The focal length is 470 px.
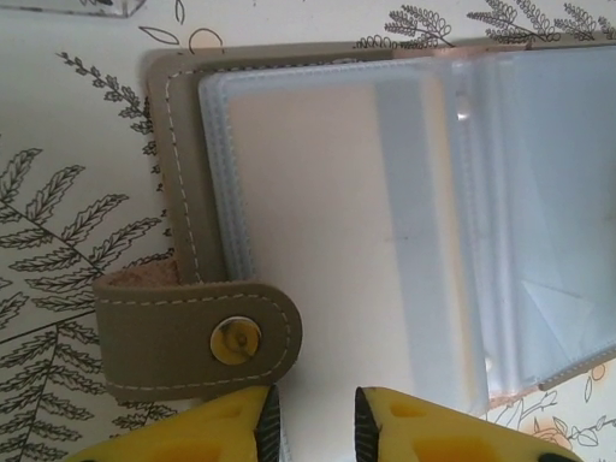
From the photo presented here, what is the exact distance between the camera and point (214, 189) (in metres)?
0.097

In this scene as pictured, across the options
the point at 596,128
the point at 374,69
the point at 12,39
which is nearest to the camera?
the point at 12,39

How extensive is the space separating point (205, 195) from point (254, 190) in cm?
1.0

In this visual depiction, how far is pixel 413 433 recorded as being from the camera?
0.225 feet

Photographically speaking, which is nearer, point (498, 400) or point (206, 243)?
point (206, 243)

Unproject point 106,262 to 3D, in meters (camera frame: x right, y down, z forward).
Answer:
(-0.041, 0.007, 0.096)

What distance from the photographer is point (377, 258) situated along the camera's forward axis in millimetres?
110

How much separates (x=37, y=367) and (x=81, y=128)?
48mm

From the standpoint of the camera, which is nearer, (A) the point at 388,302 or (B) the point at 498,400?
(A) the point at 388,302

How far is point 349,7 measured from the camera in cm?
11.3

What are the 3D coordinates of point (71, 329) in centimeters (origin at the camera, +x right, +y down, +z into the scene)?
(-4.8, 2.0, 9.4)

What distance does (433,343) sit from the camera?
119mm

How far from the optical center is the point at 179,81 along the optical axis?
95 mm

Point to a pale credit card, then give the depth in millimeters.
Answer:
[318, 236], 104 millimeters

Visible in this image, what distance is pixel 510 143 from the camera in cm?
12.5

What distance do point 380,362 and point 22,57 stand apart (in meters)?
0.099

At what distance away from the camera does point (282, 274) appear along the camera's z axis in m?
0.100
